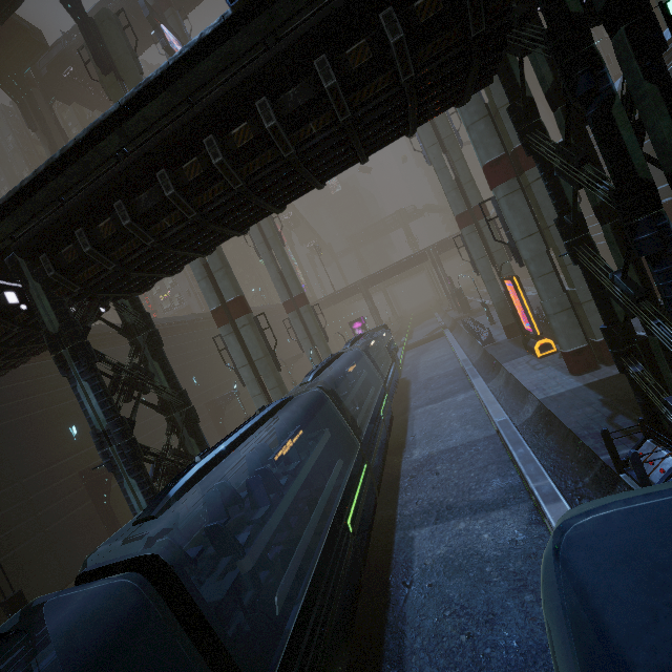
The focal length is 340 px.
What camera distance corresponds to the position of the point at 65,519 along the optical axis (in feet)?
60.3

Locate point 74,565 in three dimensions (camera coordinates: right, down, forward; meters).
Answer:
(-14.11, 12.35, 18.09)

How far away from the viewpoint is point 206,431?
99.6 feet

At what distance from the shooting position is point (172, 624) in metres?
4.34

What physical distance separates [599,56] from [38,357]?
28.3m

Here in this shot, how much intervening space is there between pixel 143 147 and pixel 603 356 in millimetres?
18017

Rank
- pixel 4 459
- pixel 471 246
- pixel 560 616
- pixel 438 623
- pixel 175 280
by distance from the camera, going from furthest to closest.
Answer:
pixel 175 280
pixel 471 246
pixel 4 459
pixel 438 623
pixel 560 616

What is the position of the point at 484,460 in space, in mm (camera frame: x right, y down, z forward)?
(6139, 5141, 13883)

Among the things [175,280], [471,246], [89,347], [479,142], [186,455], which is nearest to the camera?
[89,347]

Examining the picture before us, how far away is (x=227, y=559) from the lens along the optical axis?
6.98 m

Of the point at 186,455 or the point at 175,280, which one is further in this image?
the point at 175,280

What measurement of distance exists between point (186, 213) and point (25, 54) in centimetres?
4059

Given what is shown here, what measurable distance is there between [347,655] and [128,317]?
11.6 m

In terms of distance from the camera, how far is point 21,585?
52.5 ft

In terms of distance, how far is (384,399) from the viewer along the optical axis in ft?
63.0

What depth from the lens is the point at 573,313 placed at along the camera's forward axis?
14.6m

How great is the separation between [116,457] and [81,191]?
698cm

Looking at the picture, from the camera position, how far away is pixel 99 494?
64.4 feet

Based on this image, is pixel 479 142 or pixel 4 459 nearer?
pixel 479 142

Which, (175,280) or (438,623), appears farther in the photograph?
(175,280)

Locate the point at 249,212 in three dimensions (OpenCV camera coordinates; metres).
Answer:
(-2.25, -3.20, 8.73)

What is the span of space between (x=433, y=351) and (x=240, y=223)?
111 feet

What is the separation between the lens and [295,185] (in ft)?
27.4
